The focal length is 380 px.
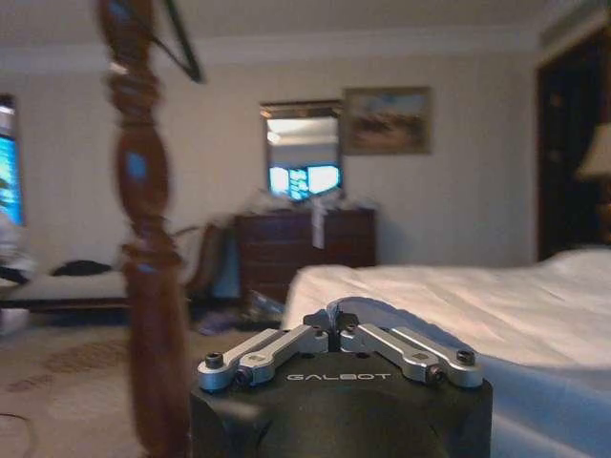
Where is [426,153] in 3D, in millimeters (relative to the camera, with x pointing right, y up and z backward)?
(1117, 761, -3531)

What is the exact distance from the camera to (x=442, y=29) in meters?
3.429

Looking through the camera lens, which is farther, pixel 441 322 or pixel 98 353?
pixel 98 353

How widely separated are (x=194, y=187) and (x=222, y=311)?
1.207 m

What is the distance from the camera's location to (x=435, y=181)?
3546 millimetres

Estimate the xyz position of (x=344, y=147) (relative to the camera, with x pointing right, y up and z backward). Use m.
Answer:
(0.345, 0.814, -3.534)

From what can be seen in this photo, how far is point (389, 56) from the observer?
3.480 meters

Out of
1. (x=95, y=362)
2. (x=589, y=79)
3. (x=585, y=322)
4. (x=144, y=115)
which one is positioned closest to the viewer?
(x=144, y=115)

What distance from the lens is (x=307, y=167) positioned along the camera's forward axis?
3.528 meters

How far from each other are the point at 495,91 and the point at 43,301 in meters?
4.286

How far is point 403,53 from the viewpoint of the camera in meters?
3.476

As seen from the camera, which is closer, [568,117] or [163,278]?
[163,278]

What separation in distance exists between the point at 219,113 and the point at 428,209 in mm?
2177

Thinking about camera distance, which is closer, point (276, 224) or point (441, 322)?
point (441, 322)

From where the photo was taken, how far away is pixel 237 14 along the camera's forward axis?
9.994 feet

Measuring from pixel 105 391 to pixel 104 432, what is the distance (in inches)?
16.65

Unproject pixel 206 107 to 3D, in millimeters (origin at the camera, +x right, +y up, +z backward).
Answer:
(-951, 1199, -3546)

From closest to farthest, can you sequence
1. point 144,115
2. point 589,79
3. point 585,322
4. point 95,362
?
1. point 144,115
2. point 585,322
3. point 95,362
4. point 589,79

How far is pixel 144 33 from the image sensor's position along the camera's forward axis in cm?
52.9

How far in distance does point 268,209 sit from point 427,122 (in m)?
1.706

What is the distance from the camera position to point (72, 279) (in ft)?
9.823

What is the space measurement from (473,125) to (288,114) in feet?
5.668

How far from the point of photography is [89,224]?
11.934 ft
